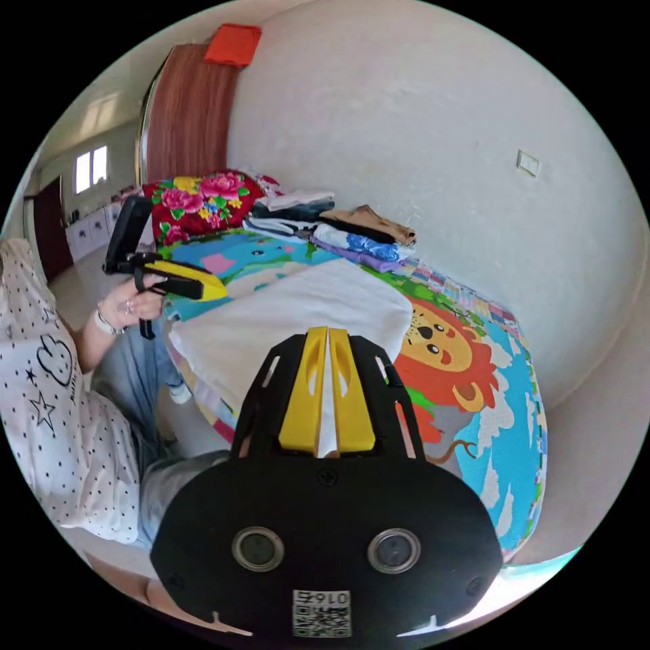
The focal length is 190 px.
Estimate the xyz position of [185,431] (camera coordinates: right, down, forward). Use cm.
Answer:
(-71.6, 49.9, 71.9)

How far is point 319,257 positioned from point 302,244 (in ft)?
0.565

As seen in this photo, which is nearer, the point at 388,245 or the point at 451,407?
the point at 451,407

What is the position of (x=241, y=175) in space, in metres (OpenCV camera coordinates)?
(-0.593, -1.065, 0.960)

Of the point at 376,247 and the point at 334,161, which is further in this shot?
the point at 334,161

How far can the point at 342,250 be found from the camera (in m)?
0.816

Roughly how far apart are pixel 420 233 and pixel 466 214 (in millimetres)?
285

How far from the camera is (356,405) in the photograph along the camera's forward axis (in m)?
0.071

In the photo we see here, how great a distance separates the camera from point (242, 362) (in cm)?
30.7

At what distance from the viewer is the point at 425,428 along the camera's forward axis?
0.285 metres

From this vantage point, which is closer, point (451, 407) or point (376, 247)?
point (451, 407)

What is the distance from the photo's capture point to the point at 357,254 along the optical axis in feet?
2.561

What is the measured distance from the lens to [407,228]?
762mm

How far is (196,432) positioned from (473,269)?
1696mm

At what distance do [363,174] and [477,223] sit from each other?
2.277ft

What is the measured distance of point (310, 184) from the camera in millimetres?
1067

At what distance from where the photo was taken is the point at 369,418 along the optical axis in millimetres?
67

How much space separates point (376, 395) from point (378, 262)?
758 mm

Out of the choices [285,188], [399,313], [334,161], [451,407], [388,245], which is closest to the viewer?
[451,407]

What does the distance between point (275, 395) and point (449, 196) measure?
1.166m

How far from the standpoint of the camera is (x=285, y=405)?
71 mm

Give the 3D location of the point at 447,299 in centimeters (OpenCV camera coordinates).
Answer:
(50.2, -13.7, 70.6)

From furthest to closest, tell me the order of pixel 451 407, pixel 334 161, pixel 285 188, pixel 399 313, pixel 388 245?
pixel 285 188 → pixel 334 161 → pixel 388 245 → pixel 399 313 → pixel 451 407
